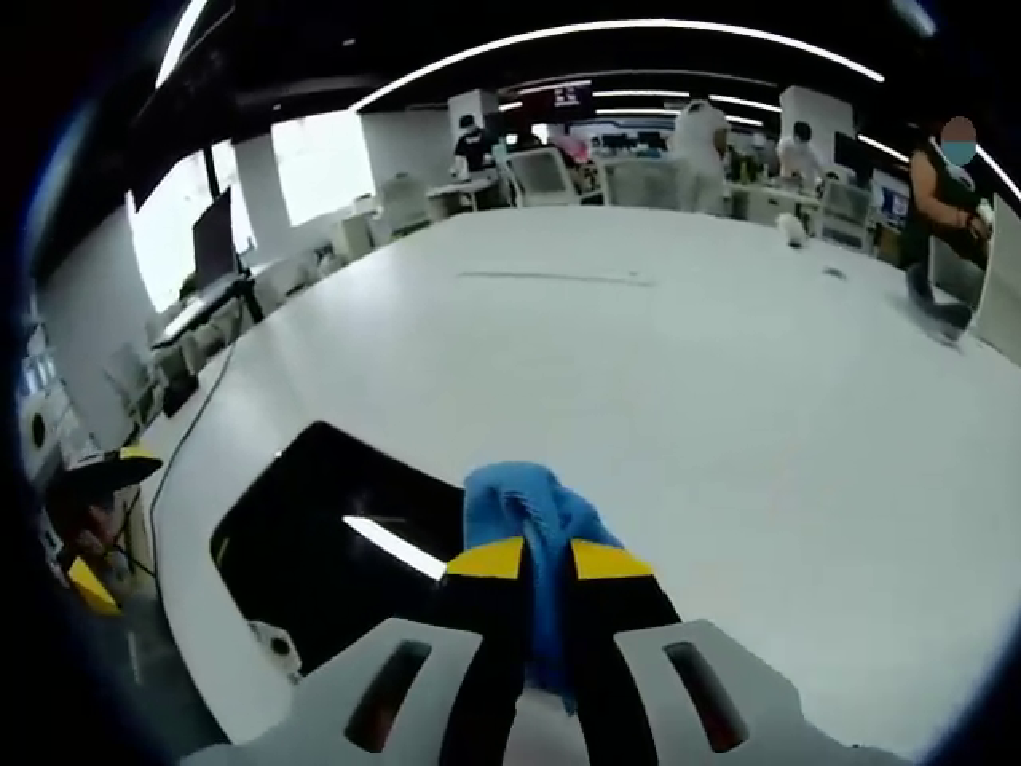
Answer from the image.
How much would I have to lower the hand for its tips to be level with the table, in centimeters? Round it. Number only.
4
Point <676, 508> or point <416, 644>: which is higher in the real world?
point <416, 644>
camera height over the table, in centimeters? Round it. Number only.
16
